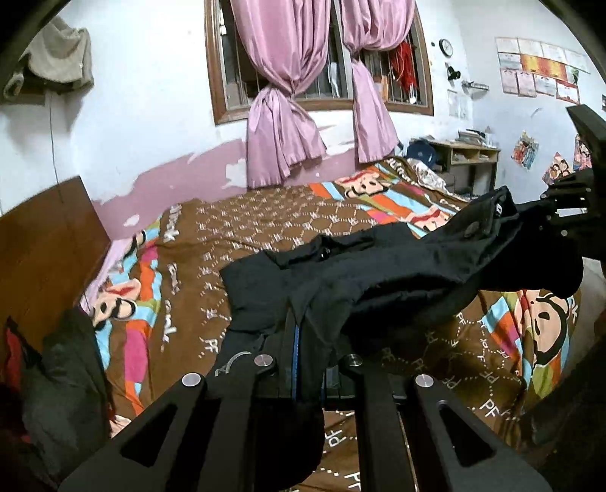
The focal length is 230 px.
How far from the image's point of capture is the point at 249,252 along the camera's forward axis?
26.60 inches

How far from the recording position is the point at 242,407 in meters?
0.055

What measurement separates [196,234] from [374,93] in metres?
1.386

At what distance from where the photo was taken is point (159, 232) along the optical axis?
90.3 centimetres

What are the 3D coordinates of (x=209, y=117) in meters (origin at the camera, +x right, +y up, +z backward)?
(-0.520, 0.761, -1.035)

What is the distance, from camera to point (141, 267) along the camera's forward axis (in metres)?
0.752

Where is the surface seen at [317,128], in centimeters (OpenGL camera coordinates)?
(8.4, 79.2, -128.3)

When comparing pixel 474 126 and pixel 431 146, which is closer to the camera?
pixel 431 146

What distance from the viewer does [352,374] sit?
7.3 cm

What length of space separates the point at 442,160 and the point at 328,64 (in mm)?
1036

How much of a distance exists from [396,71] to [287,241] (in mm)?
1661

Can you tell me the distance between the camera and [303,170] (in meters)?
1.389

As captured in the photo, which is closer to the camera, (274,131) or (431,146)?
(274,131)

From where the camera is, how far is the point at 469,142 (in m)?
1.449

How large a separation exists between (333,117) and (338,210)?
84.4 cm

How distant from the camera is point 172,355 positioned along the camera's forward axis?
0.401 m

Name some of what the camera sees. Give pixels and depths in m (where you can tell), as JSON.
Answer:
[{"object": "bed", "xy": [264, 211], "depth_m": 1.041}, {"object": "black garment", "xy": [378, 265]}]

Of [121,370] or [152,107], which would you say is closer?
[121,370]
